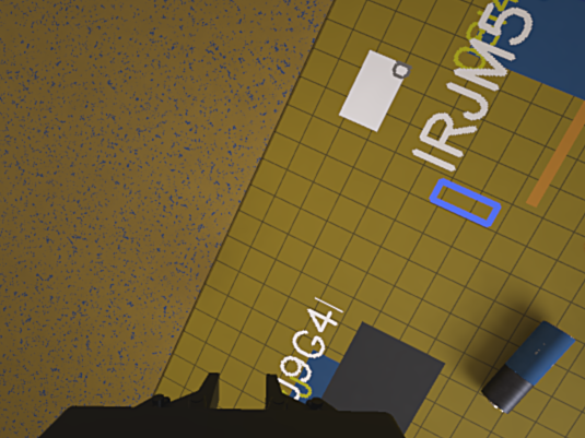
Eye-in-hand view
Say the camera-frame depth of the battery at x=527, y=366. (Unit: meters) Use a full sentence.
Along the camera's viewing axis, the battery at x=527, y=366 is 0.166 metres out.
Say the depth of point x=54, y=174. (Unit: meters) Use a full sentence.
Along the camera's viewing axis, point x=54, y=174 is 0.881 metres out.
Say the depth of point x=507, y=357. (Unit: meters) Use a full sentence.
Along the camera's viewing axis, point x=507, y=357 is 0.179 metres out.
